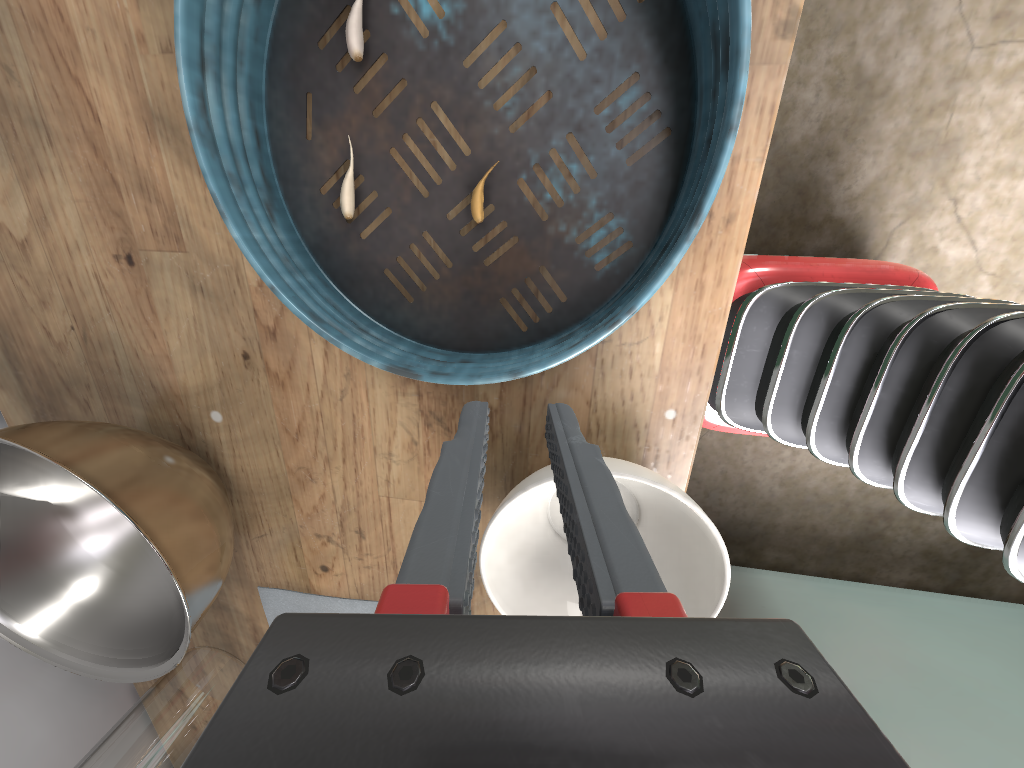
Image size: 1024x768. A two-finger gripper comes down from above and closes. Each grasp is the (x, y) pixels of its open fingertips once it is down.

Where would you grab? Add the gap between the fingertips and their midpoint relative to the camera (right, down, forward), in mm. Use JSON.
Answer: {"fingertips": [[334, 190], [371, 189]], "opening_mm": 25, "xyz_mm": [-100, -122, 230]}

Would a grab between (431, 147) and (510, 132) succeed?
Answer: No

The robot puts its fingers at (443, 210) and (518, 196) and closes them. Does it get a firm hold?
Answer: Yes

